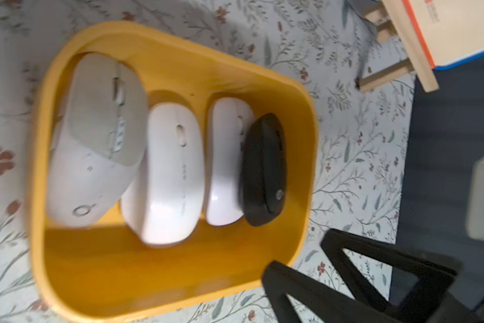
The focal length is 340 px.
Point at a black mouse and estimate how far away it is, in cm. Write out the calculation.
Location: (265, 166)
Edge pixels: (263, 116), (263, 224)
Span in the image = 224 − 116 = 108 px
Real span ≈ 8.8 cm
Depth = focal length × real span ÷ span in the image = 340 × 8.8 ÷ 108 = 27.7 cm
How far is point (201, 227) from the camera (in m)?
0.317
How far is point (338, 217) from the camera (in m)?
0.482
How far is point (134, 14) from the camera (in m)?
0.255
